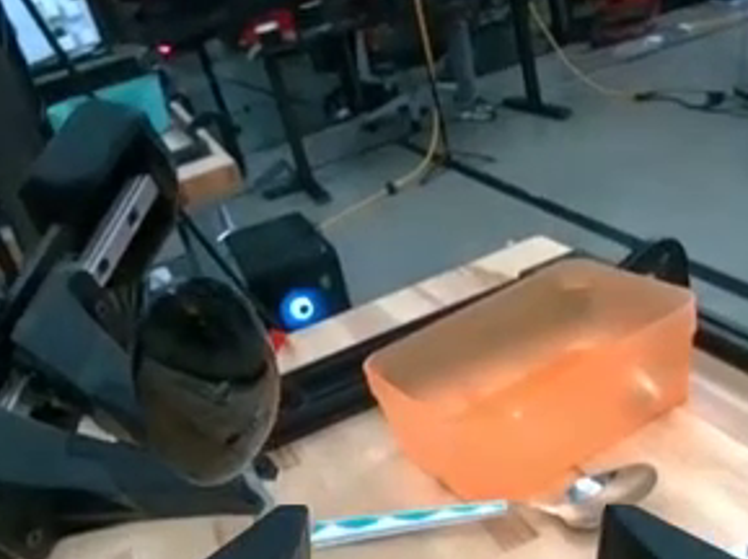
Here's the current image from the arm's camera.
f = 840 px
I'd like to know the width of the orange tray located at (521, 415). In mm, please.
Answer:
~196 mm.
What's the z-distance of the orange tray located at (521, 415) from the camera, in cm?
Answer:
~47.1 cm.
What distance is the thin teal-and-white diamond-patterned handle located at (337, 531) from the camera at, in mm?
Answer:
~500 mm.
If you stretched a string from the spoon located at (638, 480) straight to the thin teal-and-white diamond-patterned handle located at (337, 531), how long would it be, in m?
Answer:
~0.175 m.
